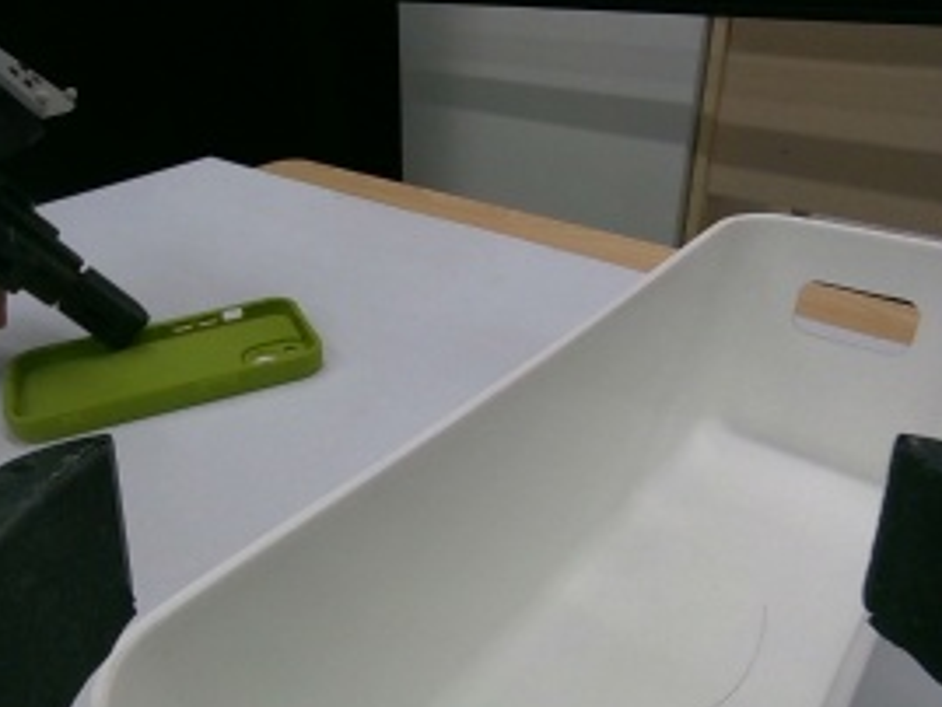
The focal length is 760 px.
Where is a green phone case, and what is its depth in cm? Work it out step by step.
Pixel: (222, 351)
Opposite edges: (6, 402), (314, 335)
Apparent size = sqrt((314 - 6)^2 + (402 - 335)^2) = 315 px
Real size ≈ 15.2 cm
Depth = focal length * real size / apparent size = 760 * 15.2 / 315 = 36.7 cm
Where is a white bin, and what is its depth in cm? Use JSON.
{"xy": [544, 638], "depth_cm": 23.8}
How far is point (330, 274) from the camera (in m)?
0.492
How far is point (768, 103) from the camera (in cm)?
135.5
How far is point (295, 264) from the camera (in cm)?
51.0
